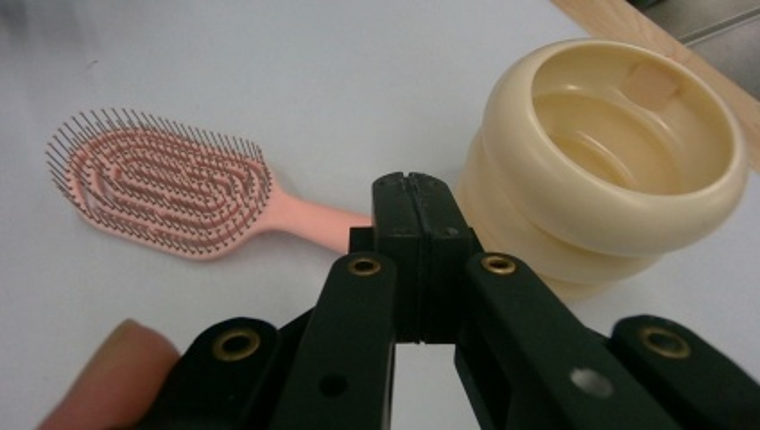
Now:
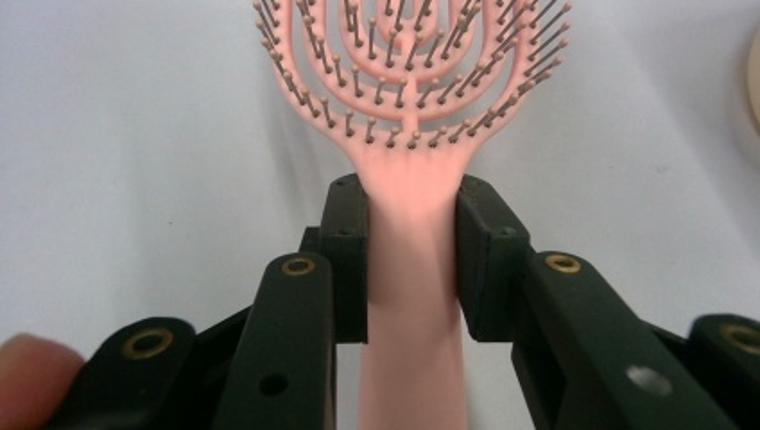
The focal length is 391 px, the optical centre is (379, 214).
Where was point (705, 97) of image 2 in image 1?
hidden
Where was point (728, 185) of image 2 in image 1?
hidden
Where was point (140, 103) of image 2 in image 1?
[21, 281]
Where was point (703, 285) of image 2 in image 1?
[435, 360]
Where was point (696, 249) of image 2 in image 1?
hidden
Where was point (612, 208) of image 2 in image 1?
hidden
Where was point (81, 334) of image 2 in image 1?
out of view
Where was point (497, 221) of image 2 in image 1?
on the gripper
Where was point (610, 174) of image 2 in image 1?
hidden
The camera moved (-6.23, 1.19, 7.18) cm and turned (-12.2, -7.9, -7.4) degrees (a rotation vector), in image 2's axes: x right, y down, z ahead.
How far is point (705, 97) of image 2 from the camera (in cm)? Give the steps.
In image 1: hidden, so can't triangulate
Depth by eye ~ 15.3 cm
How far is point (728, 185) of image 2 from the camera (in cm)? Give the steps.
In image 1: hidden, so can't triangulate
Depth by eye ~ 14.3 cm
